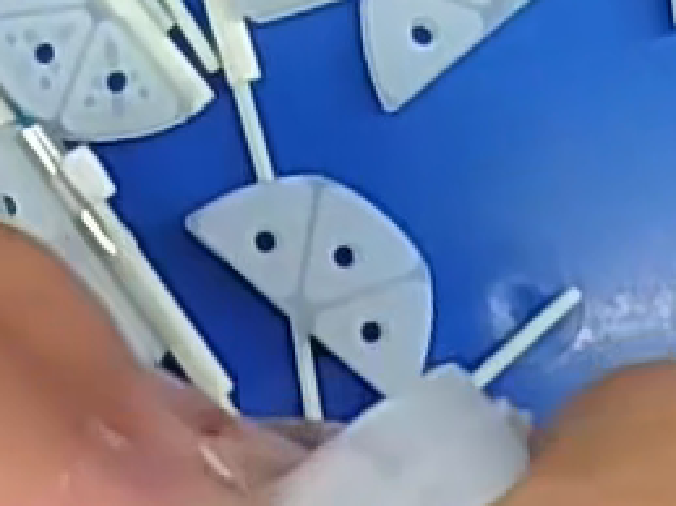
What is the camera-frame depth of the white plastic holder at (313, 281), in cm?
23.6
